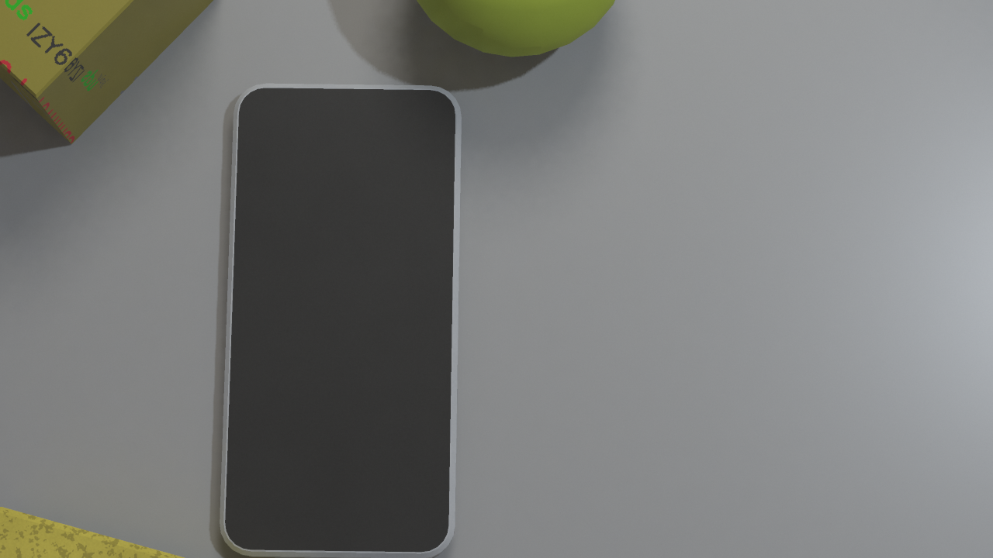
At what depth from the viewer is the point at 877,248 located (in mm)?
779

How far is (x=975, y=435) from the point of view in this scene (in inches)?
30.24

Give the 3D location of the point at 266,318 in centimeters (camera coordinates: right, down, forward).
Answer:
(-7.7, 1.3, 76.6)

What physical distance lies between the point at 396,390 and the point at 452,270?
4.5cm

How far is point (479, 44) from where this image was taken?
0.752 meters

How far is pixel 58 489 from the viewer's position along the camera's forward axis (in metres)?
0.764

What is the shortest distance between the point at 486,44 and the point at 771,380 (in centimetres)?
14.8

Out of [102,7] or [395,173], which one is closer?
[102,7]

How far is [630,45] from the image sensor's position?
79.2 centimetres

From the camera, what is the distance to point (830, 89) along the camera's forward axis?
78.9 centimetres

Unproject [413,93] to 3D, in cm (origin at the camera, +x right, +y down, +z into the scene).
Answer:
(-2.8, -6.3, 78.0)

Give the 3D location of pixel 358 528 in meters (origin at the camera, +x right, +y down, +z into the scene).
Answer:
(-0.045, 0.082, 0.754)

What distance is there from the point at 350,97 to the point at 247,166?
4.2cm

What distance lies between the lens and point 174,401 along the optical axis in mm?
769

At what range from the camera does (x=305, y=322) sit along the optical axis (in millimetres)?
766

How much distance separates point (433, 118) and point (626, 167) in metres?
0.068

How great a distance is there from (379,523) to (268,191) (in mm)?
118

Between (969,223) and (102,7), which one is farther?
(969,223)

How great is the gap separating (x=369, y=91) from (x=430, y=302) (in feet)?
0.249

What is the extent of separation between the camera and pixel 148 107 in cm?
78.7
